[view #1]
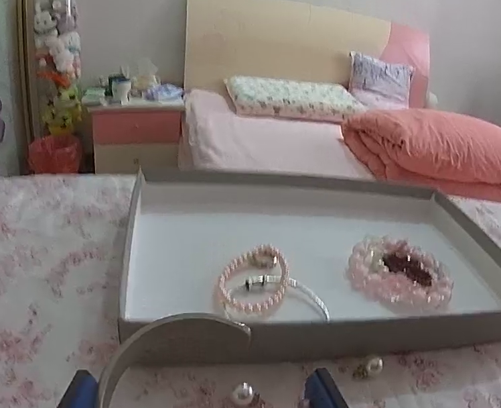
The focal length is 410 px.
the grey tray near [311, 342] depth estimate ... 22.7 cm.
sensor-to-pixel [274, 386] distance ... 21.6 cm.
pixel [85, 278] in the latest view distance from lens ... 28.0 cm.
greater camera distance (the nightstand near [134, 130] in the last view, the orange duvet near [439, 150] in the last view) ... The nightstand.
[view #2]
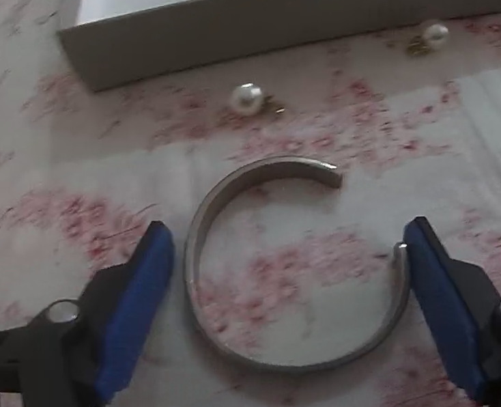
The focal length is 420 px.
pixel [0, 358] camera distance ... 7.2 cm.
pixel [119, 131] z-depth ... 15.5 cm.
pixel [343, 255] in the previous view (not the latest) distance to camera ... 34.9 cm.
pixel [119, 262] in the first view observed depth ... 30.4 cm.
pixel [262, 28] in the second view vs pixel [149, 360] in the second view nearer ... Pixel [149, 360] in the second view.
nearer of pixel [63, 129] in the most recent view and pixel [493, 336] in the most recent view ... Pixel [493, 336] in the most recent view.
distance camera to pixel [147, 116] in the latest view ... 15.7 cm.
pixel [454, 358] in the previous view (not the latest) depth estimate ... 25.1 cm.
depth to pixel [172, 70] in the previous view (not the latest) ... 221.2 cm.
